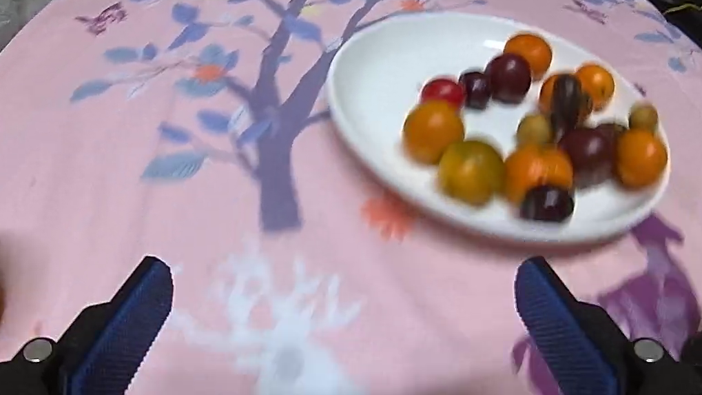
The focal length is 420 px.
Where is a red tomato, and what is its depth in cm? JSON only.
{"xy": [446, 87], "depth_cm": 28.4}
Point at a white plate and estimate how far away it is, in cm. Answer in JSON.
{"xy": [381, 71], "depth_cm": 32.6}
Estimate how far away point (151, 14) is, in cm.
42.2
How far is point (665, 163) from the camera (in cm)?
21.2
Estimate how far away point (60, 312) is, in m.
0.17
